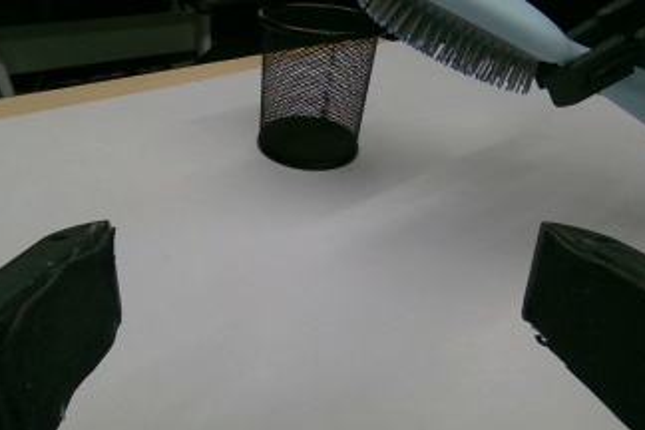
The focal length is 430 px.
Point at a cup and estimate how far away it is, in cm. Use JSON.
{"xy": [317, 84], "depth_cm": 29.0}
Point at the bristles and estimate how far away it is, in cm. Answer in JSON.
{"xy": [454, 46], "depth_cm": 22.5}
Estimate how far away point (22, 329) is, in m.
0.061
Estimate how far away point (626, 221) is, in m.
0.311
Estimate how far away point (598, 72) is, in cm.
23.3
